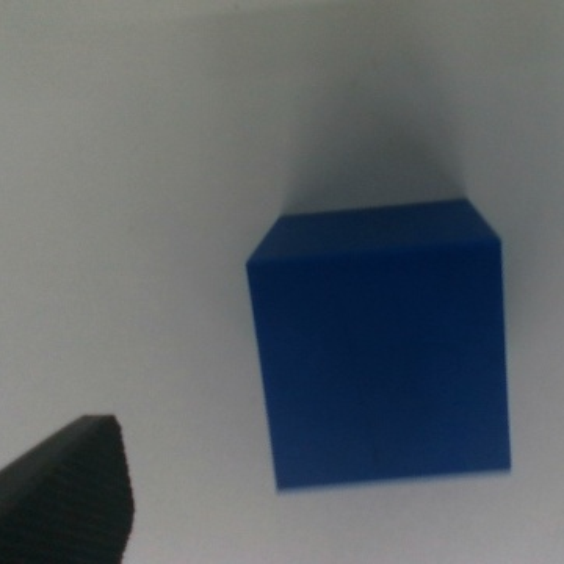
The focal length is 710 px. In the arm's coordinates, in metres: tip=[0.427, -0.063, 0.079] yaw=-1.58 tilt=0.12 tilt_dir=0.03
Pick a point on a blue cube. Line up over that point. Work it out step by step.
Blue cube: pixel (381, 353)
Where the gripper would land: (400, 396)
Offset right in the picture ≈ -0.003 m
Offset up in the picture ≈ 0.009 m
Picture right, in the arm's axes = (cos(yaw), sin(yaw)) = (cos(-1.58), sin(-1.58)) = (-0.009, -1.000)
Picture up, in the arm's axes = (-sin(yaw), cos(yaw)) = (1.000, -0.009)
Move = offset right · picture right + offset up · picture up = -0.003 · (-0.009, -1.000) + 0.009 · (1.000, -0.009) = (0.009, 0.003) m
Target = tip + move = (0.427, -0.063) + (0.009, 0.003) = (0.436, -0.060) m
Distance to move = √(0.009² + 0.003²) = 0.009 m
Already lined up (within 0.02 m)? 0.009 < 0.02, so yes
